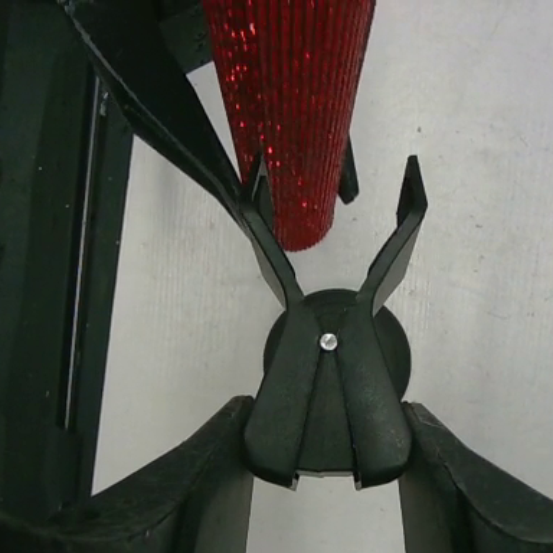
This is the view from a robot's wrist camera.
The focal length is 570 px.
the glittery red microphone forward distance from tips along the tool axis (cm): 5.6
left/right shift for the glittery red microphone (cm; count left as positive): +0.9
